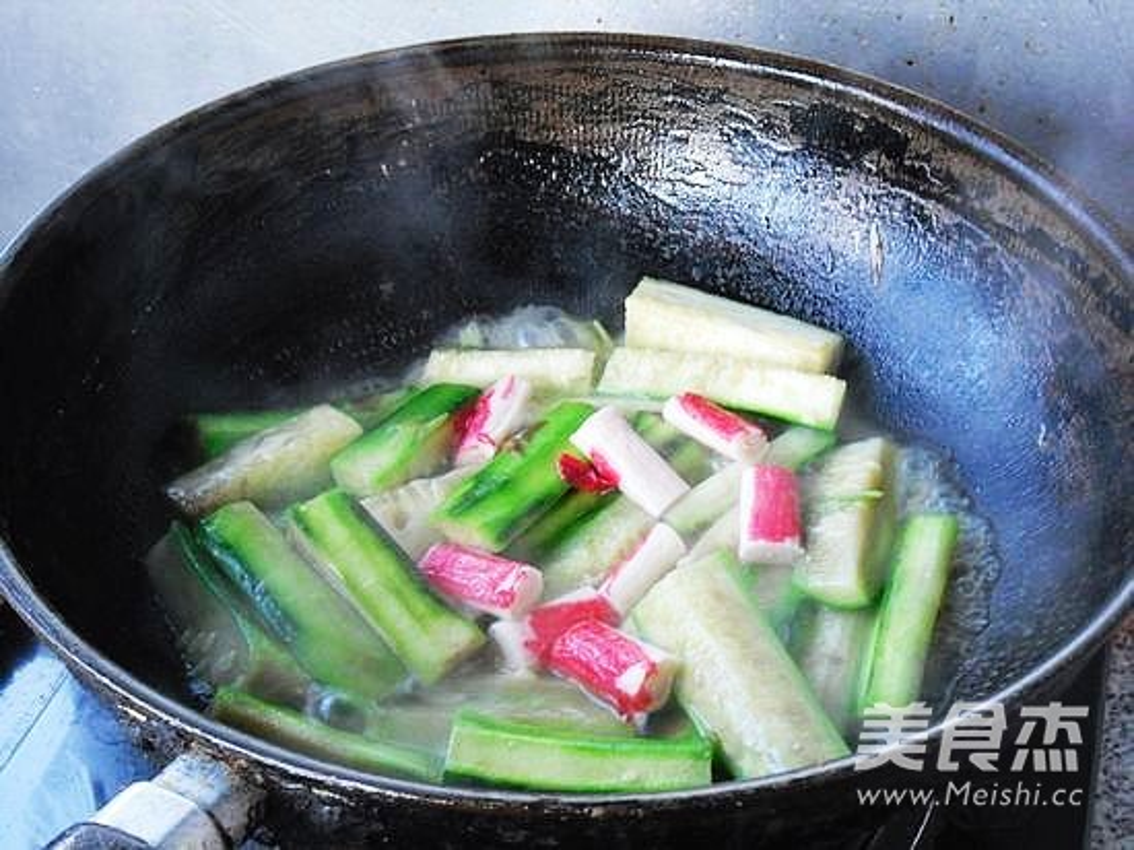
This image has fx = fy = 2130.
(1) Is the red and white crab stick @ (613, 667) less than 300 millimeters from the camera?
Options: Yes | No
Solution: No
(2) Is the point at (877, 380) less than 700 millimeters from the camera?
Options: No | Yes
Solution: Yes
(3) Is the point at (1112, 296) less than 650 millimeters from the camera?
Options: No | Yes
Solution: Yes
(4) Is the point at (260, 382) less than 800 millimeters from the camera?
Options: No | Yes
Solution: Yes
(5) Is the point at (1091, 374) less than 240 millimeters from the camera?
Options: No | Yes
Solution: No
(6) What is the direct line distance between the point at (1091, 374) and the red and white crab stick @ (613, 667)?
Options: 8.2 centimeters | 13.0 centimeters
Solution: 13.0 centimeters
